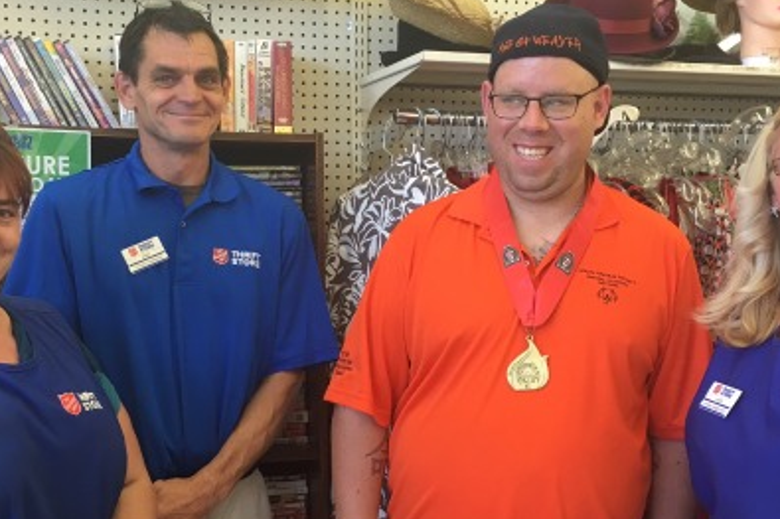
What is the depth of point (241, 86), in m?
2.680
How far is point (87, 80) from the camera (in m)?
2.557
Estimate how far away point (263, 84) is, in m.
2.693
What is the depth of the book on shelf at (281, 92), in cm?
269.7
